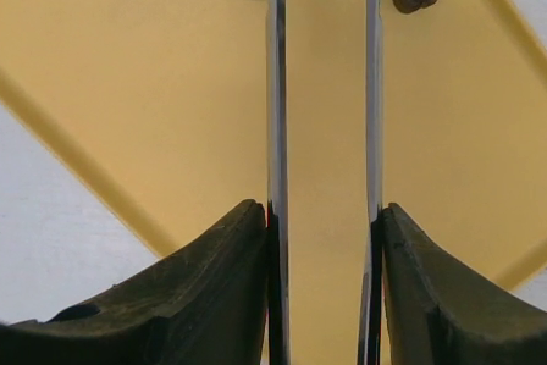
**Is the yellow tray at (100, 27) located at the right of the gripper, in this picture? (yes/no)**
No

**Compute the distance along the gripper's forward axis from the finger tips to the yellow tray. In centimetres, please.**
12.8 centimeters

